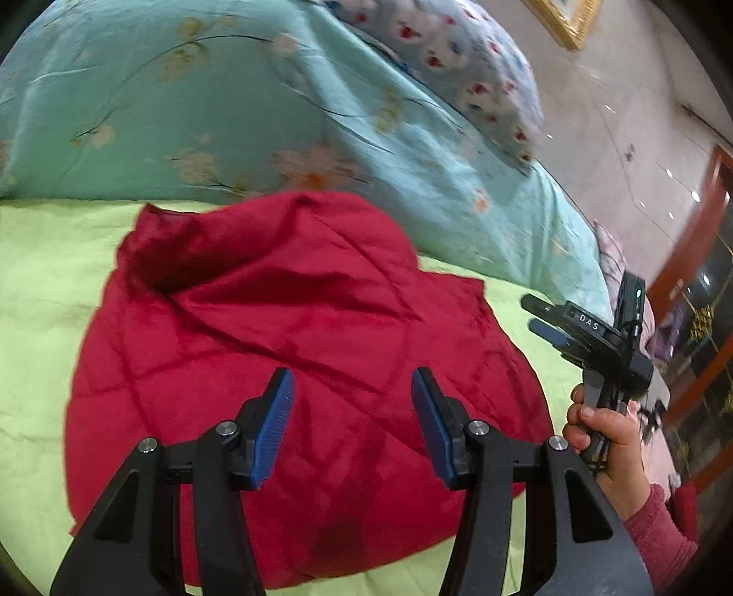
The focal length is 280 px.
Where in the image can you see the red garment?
(284, 348)

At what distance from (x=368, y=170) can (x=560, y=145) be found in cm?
81.1

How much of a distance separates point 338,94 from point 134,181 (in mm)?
271

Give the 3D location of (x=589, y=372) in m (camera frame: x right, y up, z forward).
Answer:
(0.256, -0.079, 0.220)

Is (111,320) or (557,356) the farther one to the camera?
(557,356)

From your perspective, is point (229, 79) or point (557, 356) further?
point (557, 356)

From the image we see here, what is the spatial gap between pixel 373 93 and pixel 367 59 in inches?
1.87

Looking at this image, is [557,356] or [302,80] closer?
[302,80]

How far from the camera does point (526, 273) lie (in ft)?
2.187

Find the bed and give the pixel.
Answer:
(36,284)

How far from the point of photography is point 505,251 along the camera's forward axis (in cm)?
58.6

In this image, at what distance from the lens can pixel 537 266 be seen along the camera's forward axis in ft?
2.191

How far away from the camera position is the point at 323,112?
271 millimetres

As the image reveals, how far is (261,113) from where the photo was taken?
0.832ft

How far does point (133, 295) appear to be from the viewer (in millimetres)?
161

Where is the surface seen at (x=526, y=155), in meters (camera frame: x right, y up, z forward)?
(0.356, 0.298, 0.448)

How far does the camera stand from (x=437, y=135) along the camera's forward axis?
360mm

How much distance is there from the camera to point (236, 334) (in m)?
0.172

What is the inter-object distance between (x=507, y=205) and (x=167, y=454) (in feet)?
2.161
